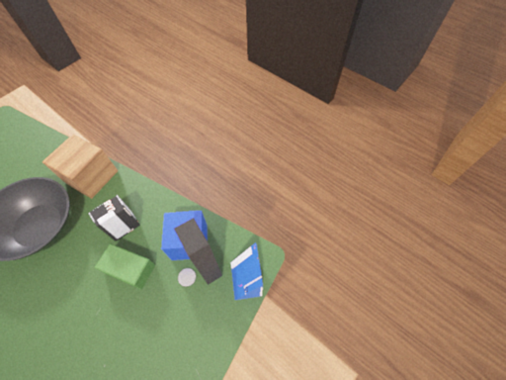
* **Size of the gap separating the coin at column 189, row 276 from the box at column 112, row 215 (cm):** 9.3
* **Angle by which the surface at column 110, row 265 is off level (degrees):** 0
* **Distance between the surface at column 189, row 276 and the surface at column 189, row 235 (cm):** 12.7
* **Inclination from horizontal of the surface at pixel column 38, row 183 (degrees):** 62
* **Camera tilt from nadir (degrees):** 29
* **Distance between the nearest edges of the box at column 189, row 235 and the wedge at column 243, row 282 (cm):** 1.3
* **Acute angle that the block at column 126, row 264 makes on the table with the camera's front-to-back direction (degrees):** 67
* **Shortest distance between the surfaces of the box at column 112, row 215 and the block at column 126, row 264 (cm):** 1.4
